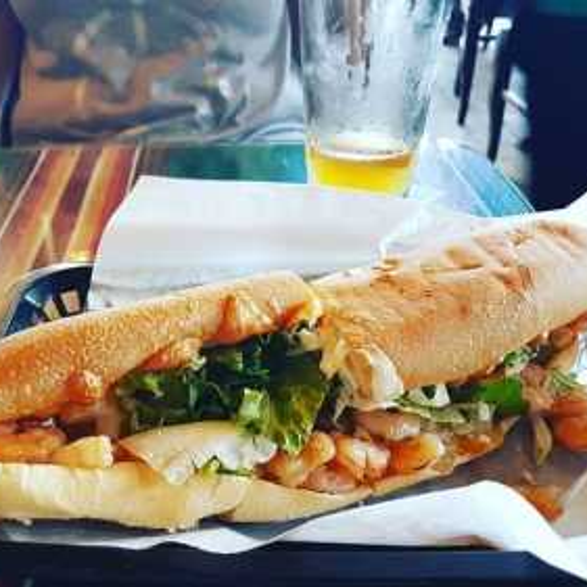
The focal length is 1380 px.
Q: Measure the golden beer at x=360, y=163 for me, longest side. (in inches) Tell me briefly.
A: around 2.2 inches
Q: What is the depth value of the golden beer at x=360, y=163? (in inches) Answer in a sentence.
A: The depth is 29.2 inches.
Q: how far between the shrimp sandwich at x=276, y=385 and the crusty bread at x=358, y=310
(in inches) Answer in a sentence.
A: It's about 2.0 inches.
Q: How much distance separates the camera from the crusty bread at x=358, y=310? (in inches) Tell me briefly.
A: 22.7 inches, roughly.
